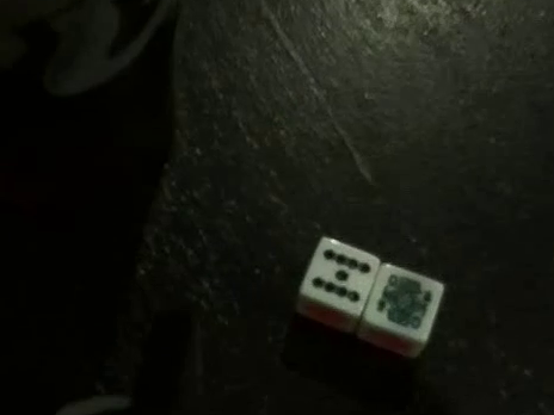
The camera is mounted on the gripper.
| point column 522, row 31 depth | 0.25 m |
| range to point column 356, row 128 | 0.24 m |
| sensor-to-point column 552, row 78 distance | 0.25 m |
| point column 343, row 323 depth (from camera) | 0.21 m |
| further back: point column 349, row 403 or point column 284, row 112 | point column 284, row 112 |
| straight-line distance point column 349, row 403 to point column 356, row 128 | 0.07 m |
